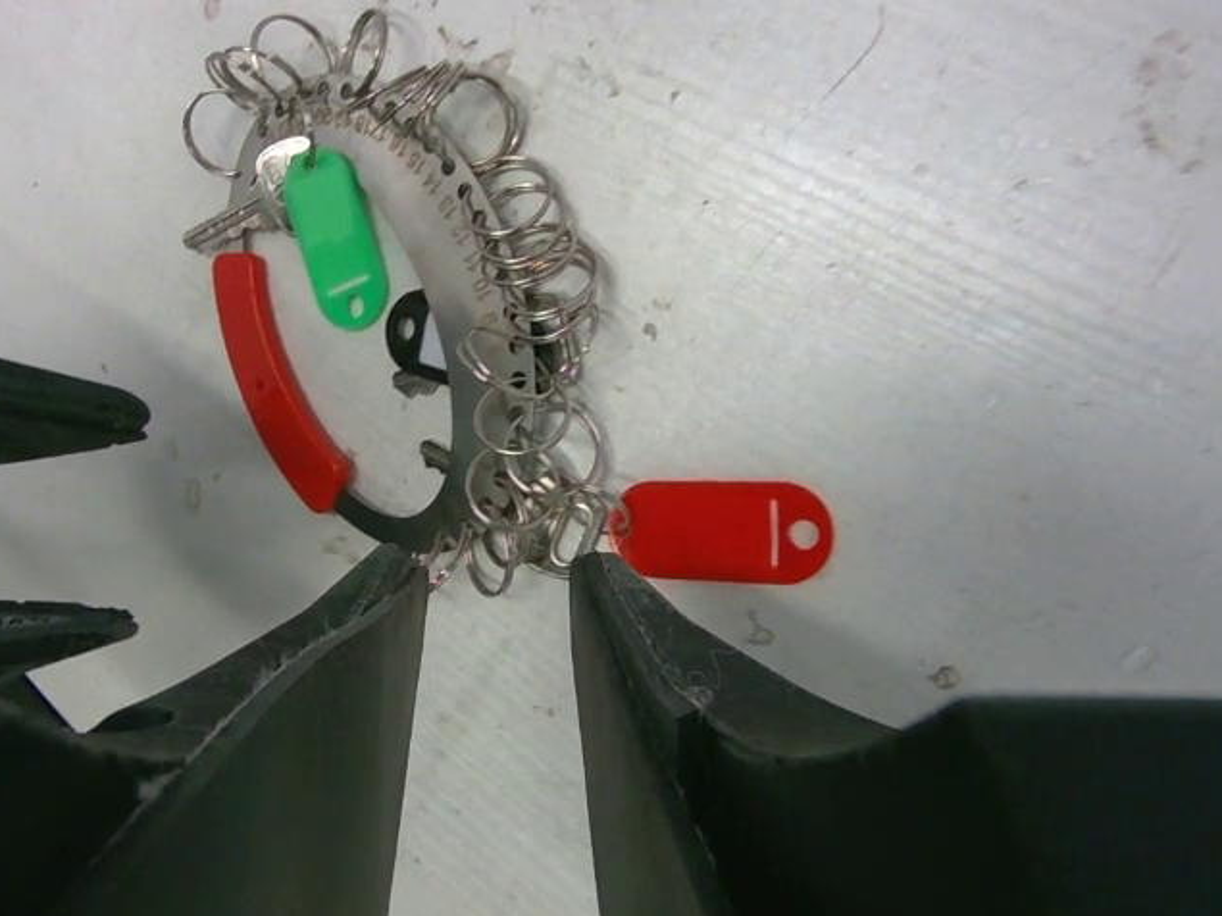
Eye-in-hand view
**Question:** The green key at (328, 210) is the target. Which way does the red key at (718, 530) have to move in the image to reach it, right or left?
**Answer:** left

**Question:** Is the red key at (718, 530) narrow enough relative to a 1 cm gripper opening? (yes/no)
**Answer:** no

